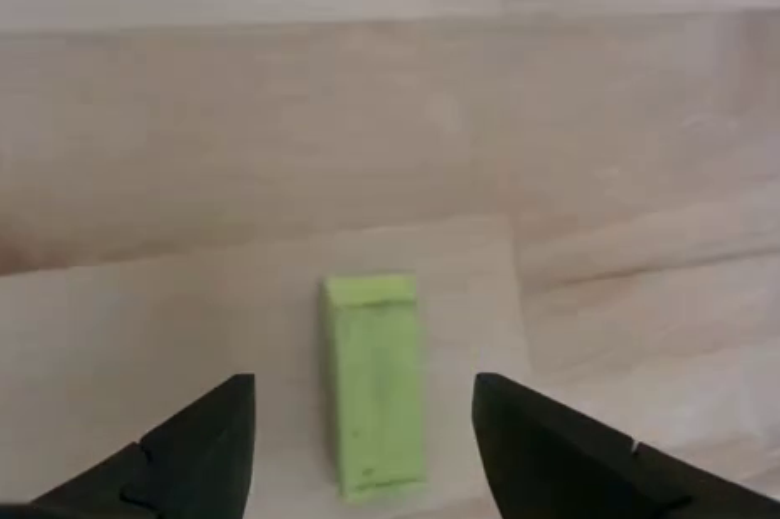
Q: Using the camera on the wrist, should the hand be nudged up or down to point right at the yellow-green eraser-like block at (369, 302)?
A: up
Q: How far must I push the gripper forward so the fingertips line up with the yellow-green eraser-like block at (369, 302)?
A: about 2.3cm
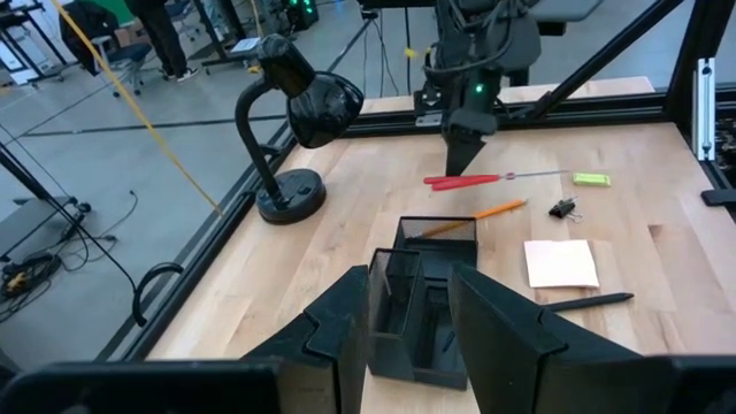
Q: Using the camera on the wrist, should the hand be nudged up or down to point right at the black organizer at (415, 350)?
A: down
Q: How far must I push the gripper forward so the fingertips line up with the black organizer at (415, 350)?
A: about 22.1cm
